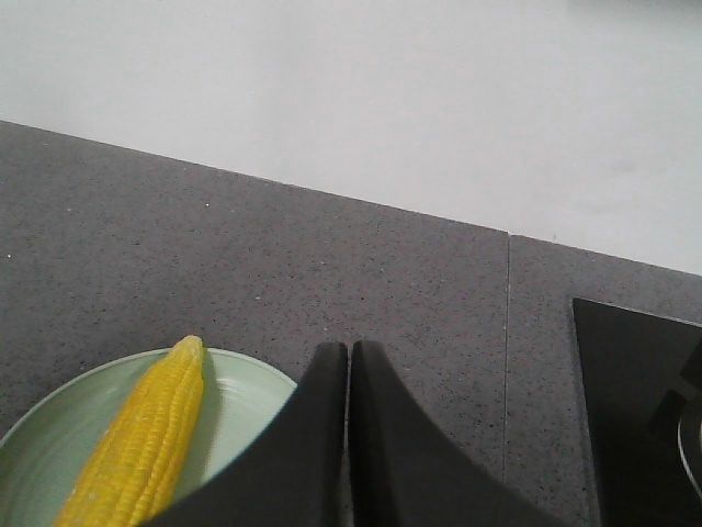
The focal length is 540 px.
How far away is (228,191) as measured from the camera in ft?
2.062

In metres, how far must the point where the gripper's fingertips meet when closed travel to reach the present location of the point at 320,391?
0.029

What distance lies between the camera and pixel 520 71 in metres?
0.522

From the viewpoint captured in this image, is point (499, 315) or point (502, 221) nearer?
point (499, 315)

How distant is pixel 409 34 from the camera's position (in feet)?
1.746

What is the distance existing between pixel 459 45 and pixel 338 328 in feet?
0.973

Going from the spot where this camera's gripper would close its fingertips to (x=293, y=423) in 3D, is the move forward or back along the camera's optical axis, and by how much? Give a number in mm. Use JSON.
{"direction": "back", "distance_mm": 38}

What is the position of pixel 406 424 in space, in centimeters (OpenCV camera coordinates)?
(0.9, 2.7, 8.3)

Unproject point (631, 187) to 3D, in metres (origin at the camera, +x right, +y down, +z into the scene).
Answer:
(0.285, -0.061, 0.553)

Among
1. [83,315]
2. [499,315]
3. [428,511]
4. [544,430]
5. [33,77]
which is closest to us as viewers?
[428,511]

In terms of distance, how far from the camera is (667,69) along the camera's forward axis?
0.488 meters

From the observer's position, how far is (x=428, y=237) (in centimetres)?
57.5

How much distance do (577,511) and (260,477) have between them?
0.326 meters

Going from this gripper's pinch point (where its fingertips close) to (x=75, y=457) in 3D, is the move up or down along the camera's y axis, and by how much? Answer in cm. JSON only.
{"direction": "down", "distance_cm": 9.1}

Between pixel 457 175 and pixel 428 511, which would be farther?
pixel 457 175

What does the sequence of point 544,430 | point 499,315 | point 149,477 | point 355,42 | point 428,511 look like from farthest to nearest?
point 355,42, point 499,315, point 544,430, point 149,477, point 428,511

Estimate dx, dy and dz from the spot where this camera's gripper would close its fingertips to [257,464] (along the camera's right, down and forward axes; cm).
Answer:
(-1.2, -0.2, -5.0)

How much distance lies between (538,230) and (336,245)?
0.229m

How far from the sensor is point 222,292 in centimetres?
47.4

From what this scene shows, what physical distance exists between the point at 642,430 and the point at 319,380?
38.8 cm

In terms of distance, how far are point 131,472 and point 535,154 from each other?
1.519 ft

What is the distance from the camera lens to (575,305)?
0.507m

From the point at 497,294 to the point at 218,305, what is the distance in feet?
0.824

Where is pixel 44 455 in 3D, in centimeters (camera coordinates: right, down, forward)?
(-17.4, 11.9, 31.2)

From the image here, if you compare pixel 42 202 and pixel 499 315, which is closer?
pixel 499 315

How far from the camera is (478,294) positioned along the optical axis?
50.0 centimetres

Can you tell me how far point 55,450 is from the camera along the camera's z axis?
1.039 feet
